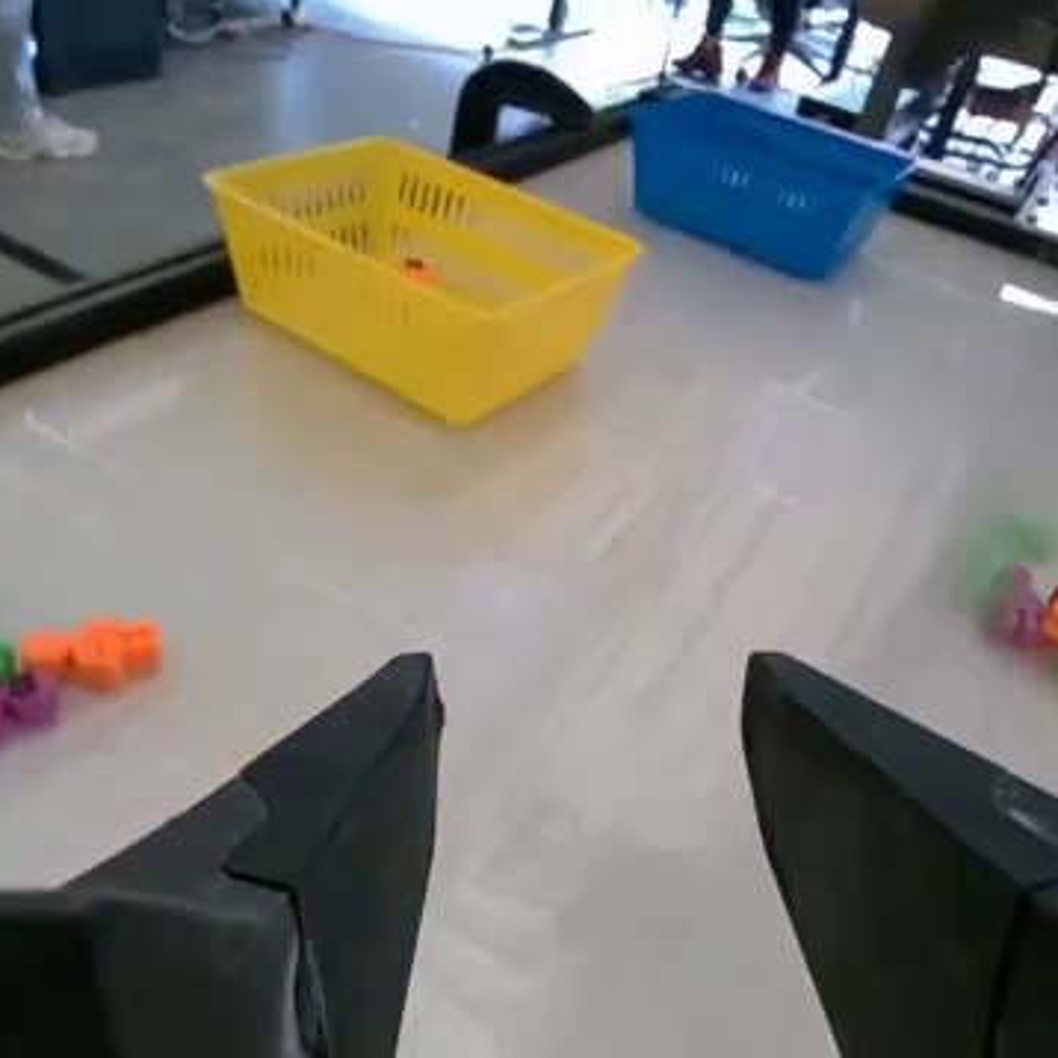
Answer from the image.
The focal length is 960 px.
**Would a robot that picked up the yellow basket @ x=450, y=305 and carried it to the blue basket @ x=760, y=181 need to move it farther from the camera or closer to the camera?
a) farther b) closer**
a)

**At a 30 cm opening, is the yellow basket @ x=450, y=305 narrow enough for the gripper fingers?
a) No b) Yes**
b)

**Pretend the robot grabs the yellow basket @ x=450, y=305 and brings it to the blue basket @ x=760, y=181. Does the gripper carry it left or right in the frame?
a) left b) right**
b)

